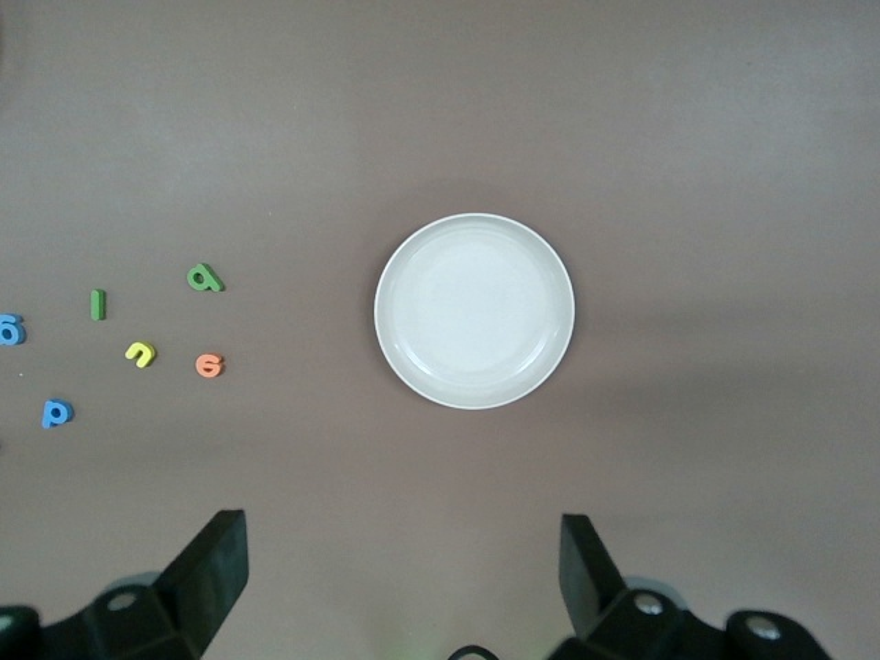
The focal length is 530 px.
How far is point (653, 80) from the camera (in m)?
0.503
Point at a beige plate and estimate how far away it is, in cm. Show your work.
Pixel: (475, 312)
Opposite edges: (374, 311), (575, 311)
Apparent size = 575 − 374 = 201 px
Physical size ≈ 20.0 cm
Distance from the camera = focal length × physical size ÷ apparent size = 530 × 20.0 ÷ 201 = 52.7 cm
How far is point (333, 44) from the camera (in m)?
0.497
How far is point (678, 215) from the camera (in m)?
0.530
